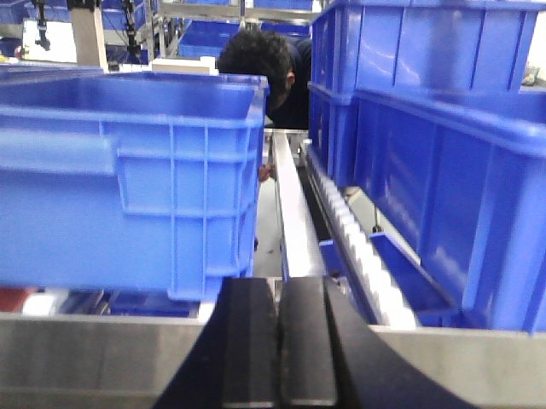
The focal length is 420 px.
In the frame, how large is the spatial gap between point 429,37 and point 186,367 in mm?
730

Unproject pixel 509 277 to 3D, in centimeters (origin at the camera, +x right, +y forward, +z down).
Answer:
(17.5, 31.3, 6.4)

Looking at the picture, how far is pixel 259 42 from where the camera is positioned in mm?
1174

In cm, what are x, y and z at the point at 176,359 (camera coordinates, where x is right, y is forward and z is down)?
(-7.2, 31.6, 12.6)

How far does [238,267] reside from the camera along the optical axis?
368mm

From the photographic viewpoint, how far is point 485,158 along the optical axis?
1.082 ft

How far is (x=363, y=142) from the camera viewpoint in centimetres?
68.7

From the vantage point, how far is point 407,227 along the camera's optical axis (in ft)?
1.660

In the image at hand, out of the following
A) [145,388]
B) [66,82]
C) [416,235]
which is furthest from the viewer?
[66,82]

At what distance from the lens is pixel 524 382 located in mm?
315

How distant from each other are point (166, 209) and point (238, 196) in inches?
2.34

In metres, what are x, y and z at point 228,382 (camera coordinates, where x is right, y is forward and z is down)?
(-0.008, 0.072, 0.033)

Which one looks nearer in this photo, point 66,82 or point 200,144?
point 200,144

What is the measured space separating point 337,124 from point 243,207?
0.435 m

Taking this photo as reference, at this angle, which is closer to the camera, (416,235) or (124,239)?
(124,239)

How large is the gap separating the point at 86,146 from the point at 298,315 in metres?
0.261

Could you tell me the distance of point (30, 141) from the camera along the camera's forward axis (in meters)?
0.304

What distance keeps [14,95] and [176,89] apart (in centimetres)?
26.7

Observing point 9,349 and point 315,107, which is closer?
point 9,349

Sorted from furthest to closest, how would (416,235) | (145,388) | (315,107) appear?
1. (315,107)
2. (416,235)
3. (145,388)

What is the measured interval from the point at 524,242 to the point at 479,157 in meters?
0.074

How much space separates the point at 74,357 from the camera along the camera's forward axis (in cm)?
31.6

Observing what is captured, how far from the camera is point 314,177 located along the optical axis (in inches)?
32.35
